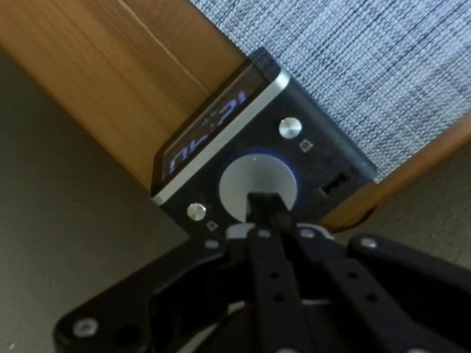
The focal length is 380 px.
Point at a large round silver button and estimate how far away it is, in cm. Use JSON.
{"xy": [246, 176], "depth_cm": 18.7}
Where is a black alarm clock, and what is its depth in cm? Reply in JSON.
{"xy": [312, 174], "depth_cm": 18.5}
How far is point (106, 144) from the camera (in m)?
0.266
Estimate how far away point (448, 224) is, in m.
0.300
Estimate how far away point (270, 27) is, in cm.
22.6
